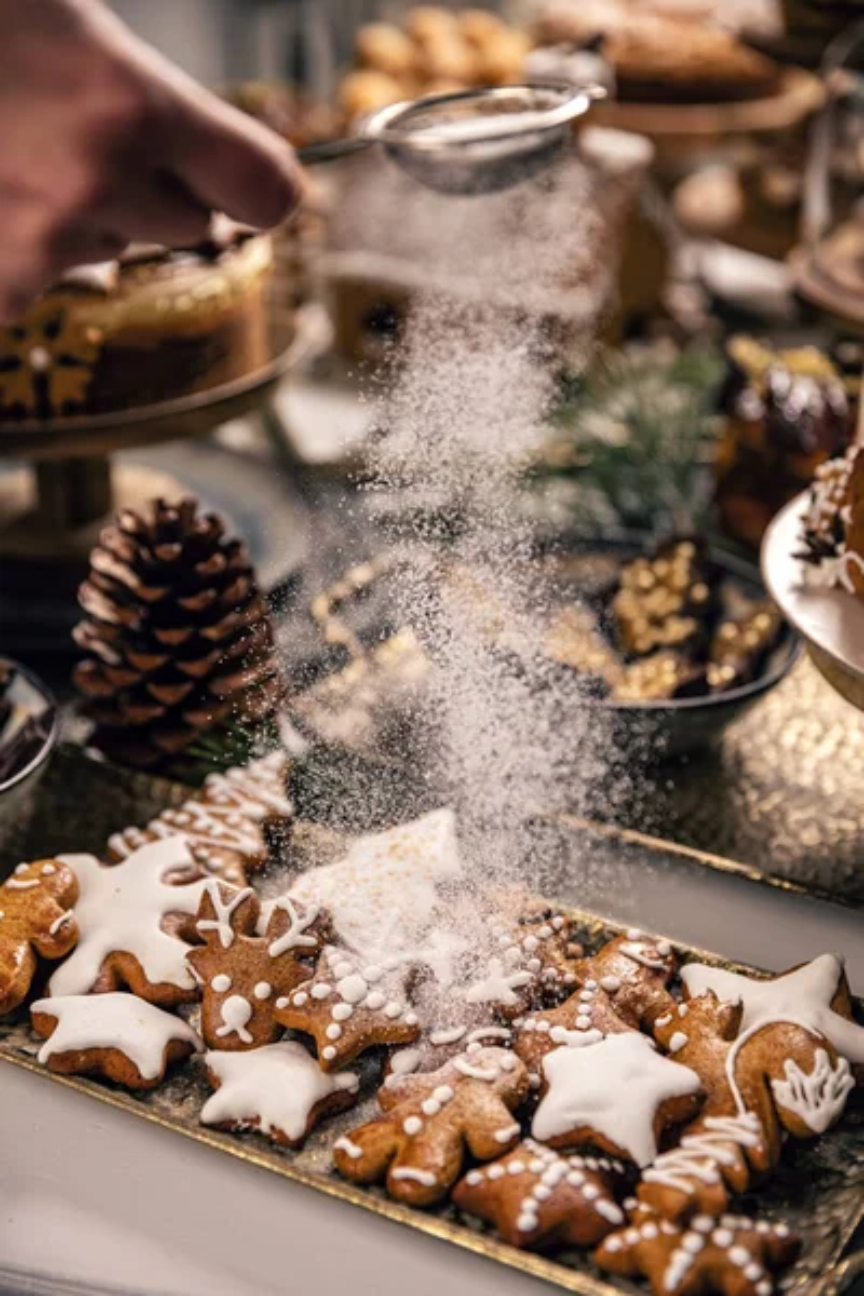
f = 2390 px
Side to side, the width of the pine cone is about three inches.
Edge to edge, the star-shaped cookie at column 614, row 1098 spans two inches.
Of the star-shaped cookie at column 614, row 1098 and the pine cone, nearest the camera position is the star-shaped cookie.
